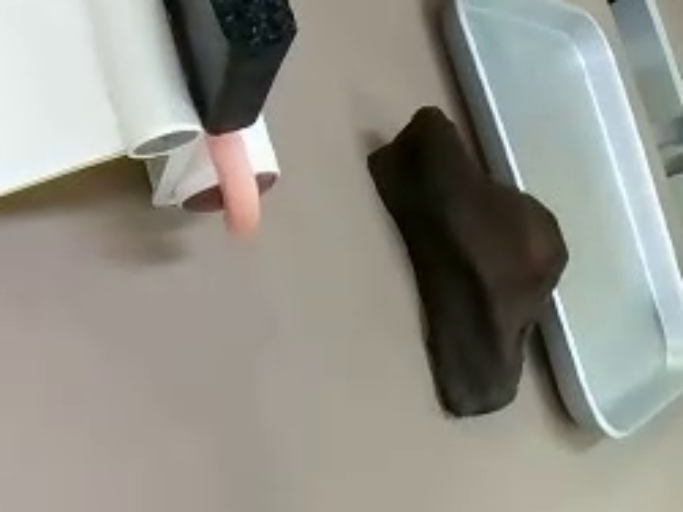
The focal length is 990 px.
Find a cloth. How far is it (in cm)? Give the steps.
Position in the image: (482, 246)
Edges: (439, 113), (519, 379)
Span in the image = √((519 − 439)² + (379 − 113)²) = 278 px
Physical span ≈ 16.4 cm
Distance from the camera = focal length × physical span ÷ span in the image = 990 × 16.4 ÷ 278 = 58.4 cm
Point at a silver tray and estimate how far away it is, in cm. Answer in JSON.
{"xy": [537, 72], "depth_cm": 79.2}
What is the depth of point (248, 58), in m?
0.270
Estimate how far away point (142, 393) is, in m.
0.384
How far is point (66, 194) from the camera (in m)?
0.369
